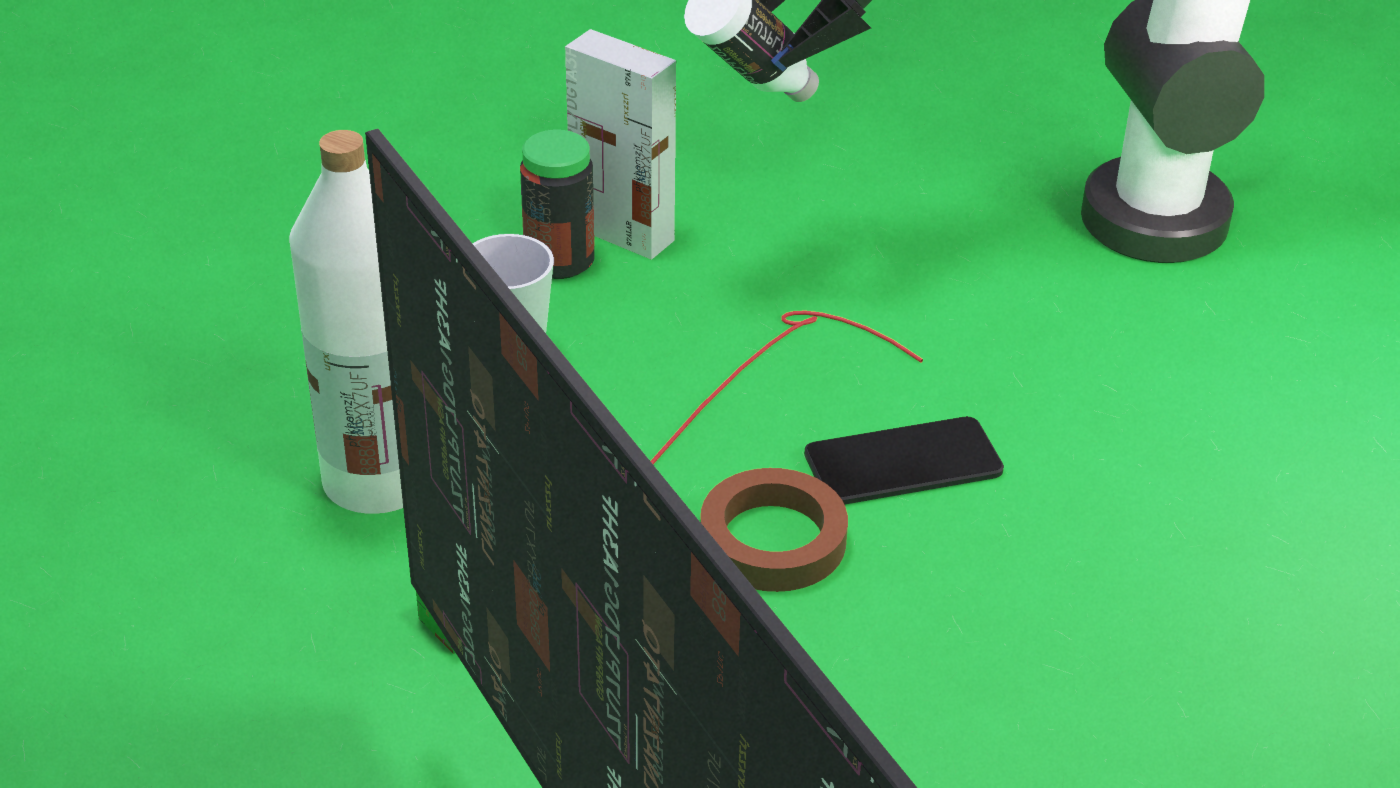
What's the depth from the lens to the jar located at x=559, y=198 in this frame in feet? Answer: 5.8 ft
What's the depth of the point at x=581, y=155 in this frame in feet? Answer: 5.8 ft
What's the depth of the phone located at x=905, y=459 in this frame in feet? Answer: 5.4 ft
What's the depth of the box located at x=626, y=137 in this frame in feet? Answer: 5.9 ft
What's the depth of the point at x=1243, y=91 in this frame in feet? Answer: 5.8 ft
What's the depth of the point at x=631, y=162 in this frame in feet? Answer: 5.9 ft
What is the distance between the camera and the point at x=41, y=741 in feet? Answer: 4.7 ft
